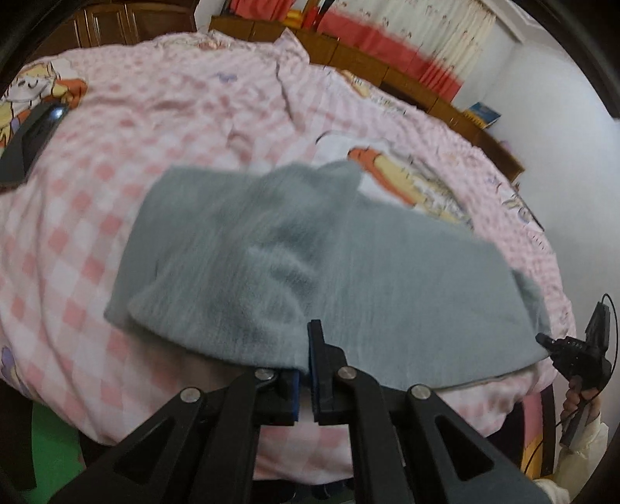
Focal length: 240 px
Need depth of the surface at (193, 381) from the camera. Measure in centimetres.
12 cm.

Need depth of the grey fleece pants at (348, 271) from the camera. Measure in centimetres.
17 cm.

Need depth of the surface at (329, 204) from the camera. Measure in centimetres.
15 cm.

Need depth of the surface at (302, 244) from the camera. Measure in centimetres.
13 cm.

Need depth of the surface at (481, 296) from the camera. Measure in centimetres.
21 cm.

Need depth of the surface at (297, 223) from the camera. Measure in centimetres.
13 cm.

